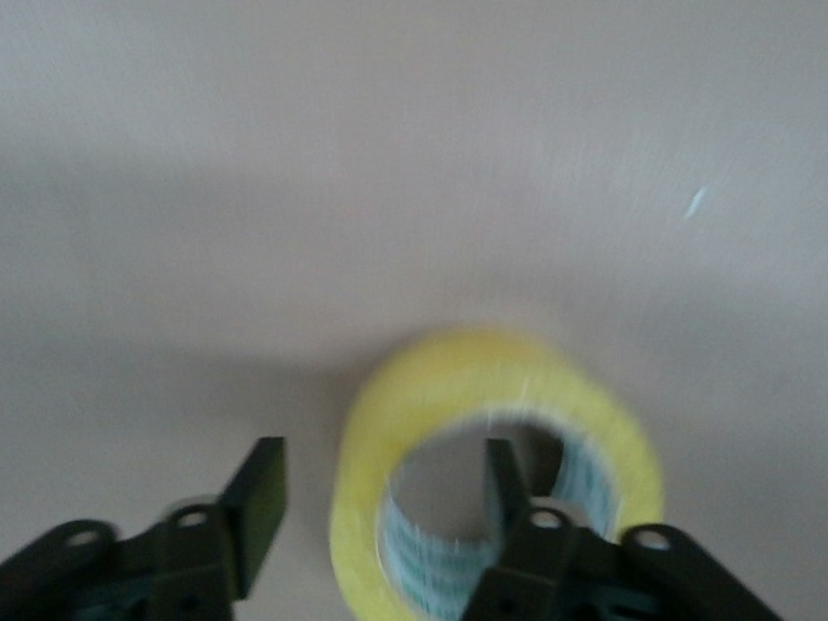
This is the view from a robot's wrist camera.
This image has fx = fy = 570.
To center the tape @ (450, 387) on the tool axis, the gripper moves 20 millimeters to the right and 23 millimeters up.
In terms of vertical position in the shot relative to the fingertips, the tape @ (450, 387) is further up.
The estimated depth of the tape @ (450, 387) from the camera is 185 millimeters.
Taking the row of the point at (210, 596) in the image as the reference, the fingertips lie above it.
